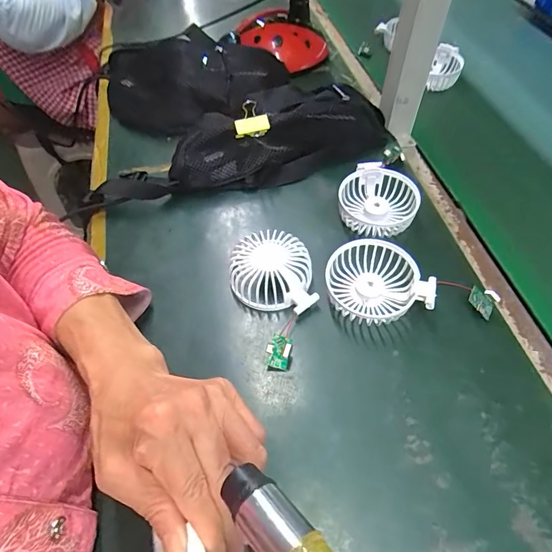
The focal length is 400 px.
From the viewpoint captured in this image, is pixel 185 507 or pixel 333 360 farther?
pixel 333 360

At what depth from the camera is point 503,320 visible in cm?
38.7

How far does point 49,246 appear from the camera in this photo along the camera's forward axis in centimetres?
34.1

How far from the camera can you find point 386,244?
0.405 meters

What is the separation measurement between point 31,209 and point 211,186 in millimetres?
210

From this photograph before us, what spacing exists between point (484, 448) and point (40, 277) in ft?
1.273

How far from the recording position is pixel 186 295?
421 millimetres

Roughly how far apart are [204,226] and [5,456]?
12.15 inches

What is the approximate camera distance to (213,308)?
0.415 metres

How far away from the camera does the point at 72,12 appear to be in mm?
742

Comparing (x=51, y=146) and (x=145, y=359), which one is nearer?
(x=145, y=359)

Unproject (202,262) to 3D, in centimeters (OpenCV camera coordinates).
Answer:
(-8.4, -1.5, 45.3)

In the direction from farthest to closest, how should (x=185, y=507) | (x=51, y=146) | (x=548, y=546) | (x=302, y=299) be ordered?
(x=51, y=146), (x=302, y=299), (x=548, y=546), (x=185, y=507)

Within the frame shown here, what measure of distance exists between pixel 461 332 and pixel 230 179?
1.050ft

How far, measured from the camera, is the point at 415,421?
0.340 m

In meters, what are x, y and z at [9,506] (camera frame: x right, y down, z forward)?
(-0.148, 0.128, 0.221)

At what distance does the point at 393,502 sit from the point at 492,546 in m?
0.072

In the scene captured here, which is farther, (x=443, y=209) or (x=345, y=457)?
(x=443, y=209)

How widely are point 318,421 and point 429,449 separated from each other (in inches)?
3.68

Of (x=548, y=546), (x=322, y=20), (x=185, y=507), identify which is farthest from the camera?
(x=322, y=20)

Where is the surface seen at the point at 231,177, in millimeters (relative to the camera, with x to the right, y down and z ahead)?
(-57, -125, 503)

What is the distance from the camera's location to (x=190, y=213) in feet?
1.619

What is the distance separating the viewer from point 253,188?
510 mm
